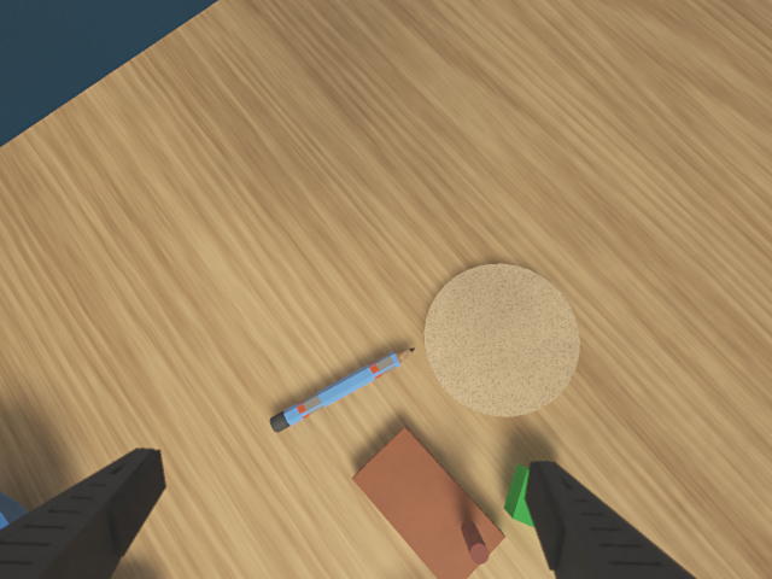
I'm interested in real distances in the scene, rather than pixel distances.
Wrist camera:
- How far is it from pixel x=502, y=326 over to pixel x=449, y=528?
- ~12.3 centimeters
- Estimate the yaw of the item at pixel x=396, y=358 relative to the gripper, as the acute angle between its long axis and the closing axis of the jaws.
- ~30°
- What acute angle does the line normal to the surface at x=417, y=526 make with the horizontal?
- ~90°
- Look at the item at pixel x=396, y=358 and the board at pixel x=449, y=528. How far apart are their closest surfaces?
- ~3.3 centimeters
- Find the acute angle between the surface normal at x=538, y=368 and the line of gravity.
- ~0°
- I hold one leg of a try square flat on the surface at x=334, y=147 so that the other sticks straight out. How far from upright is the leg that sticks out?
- ~0°
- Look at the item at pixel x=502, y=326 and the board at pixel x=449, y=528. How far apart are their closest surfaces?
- ~3.3 centimeters
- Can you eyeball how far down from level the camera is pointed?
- ~76°
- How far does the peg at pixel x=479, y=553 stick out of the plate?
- ~4.5 centimeters
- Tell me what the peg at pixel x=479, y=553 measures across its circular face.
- ~0.9 centimeters
